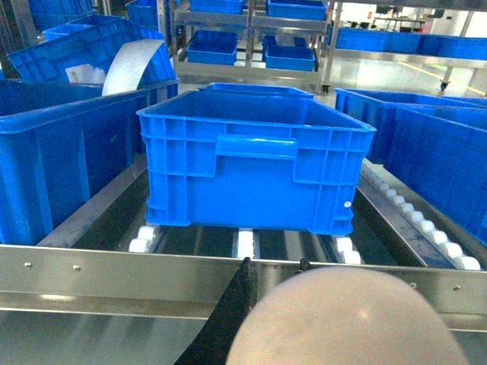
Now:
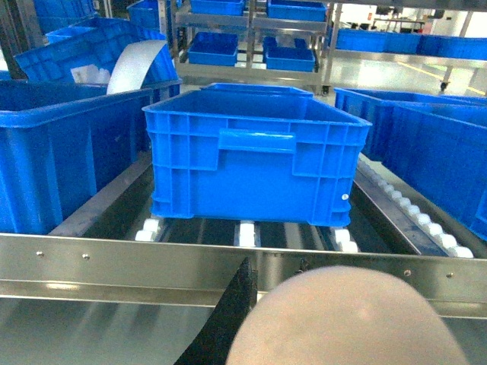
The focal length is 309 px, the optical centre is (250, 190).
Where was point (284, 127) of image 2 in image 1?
[285, 132]
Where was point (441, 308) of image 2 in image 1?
[447, 320]
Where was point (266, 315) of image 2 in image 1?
on the gripper
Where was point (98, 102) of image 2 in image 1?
[92, 104]
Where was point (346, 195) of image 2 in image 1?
[349, 203]
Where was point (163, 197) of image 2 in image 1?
[159, 204]
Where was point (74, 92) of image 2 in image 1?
[68, 92]
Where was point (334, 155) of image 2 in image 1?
[337, 161]
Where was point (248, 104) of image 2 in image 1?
[247, 105]
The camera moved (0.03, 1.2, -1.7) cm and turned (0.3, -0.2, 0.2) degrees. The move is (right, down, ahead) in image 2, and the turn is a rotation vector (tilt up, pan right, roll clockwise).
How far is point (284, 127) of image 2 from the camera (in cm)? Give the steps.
Match in image 1: (285, 132)
Lens distortion: small
With the camera's turn undone = (285, 132) rotated by (-0.3, 0.2, -0.2) degrees = (286, 134)
Parallax in y = 134 - 127 = 7 px, too small to triangulate
Estimated depth: about 40.4 cm
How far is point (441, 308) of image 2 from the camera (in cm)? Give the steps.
Match in image 1: (447, 320)
Lens distortion: small
With the camera's turn undone = (447, 320) rotated by (-0.3, 0.2, -0.2) degrees = (449, 322)
Parallax in y = 322 - 308 = 14 px
Pixels from centre = 322 - 190 = 132 px
Depth = (focal length * move down - pixels from centre * move ahead) / parallax = (309 * 1.2 - 132 * (-1.7)) / 14 = (370.8 - (-224.4)) / 14 = 595.2 / 14 = 42.5 cm
